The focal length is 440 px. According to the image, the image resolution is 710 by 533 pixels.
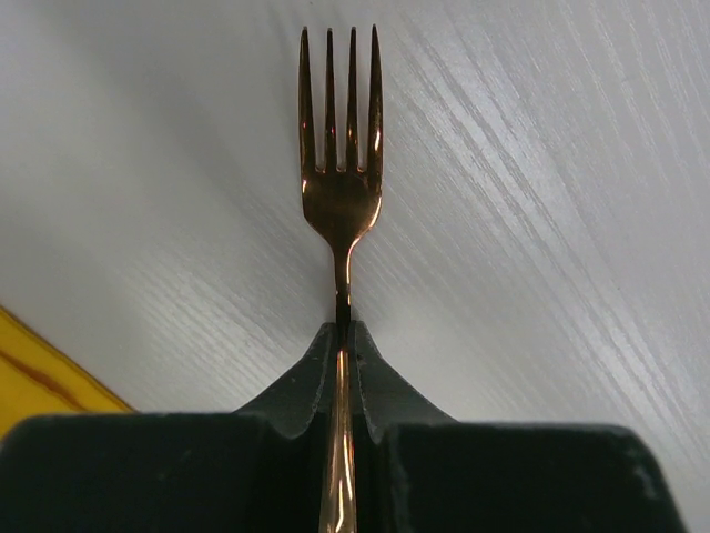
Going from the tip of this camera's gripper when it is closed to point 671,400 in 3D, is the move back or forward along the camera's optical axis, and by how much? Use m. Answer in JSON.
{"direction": "forward", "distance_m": 0.020}

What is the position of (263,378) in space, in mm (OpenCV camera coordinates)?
(-33, 39, 158)

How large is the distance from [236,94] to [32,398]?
0.13 metres

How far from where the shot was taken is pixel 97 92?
0.12 m

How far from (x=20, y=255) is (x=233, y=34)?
0.10 metres

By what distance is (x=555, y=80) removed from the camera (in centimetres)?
11.9

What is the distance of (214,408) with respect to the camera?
6.40 inches

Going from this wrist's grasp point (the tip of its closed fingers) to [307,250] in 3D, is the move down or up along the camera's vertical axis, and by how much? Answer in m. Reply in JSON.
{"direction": "up", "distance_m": 0.026}

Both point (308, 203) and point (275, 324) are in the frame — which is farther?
point (275, 324)

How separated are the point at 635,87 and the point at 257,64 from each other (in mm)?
105

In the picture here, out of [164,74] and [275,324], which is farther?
[275,324]

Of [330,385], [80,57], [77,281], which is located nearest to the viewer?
[330,385]

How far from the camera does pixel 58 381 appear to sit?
153 mm

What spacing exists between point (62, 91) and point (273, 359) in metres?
0.10

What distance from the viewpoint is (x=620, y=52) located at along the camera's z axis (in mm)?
117

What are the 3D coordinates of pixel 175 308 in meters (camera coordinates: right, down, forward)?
(-0.060, 0.013, 0.144)

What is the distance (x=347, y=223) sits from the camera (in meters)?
0.13

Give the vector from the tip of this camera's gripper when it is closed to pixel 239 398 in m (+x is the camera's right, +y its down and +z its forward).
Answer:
(-0.039, 0.027, 0.012)

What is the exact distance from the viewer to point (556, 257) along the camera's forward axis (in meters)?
0.14

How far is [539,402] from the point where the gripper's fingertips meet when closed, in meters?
0.08

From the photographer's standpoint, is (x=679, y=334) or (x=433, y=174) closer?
(x=433, y=174)

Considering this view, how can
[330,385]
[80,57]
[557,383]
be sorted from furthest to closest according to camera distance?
[557,383] > [80,57] > [330,385]

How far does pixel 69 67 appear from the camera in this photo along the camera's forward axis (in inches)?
4.47

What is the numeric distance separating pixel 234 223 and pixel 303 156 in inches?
1.19

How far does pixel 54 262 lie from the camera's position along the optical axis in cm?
13.6

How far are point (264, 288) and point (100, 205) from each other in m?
0.06

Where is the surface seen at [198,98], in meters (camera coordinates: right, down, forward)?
(-0.043, -0.047, 0.118)
